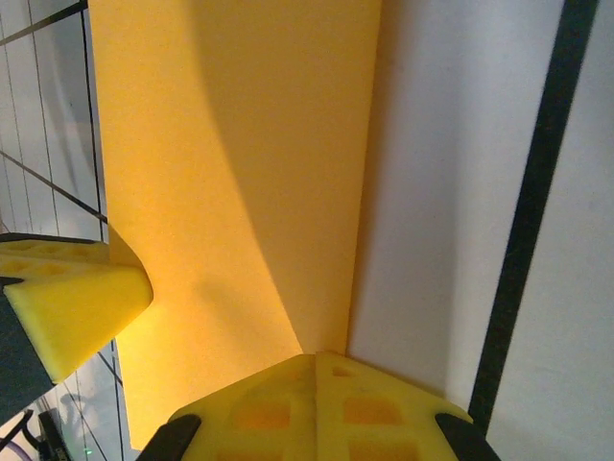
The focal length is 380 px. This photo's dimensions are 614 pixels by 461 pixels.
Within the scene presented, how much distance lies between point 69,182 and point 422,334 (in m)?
0.242

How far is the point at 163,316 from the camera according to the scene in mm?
141

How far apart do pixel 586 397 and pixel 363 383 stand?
0.036 metres

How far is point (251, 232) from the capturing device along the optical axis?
10.1 centimetres

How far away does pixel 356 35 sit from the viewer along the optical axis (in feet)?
0.233

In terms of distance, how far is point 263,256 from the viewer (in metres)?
0.100

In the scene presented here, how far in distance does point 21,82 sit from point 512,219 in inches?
14.05

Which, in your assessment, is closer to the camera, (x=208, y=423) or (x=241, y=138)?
(x=208, y=423)

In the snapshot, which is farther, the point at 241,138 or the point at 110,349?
the point at 110,349

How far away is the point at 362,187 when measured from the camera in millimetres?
77

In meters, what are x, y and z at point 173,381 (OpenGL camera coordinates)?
(-0.053, -0.058, -0.149)

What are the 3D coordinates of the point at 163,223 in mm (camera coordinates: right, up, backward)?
(-48, 4, -127)

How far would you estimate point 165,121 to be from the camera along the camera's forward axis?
0.373 feet

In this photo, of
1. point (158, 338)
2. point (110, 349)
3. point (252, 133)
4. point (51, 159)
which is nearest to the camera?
point (252, 133)

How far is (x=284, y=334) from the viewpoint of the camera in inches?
3.98

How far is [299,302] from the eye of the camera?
0.094 meters

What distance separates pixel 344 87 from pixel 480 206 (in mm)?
35
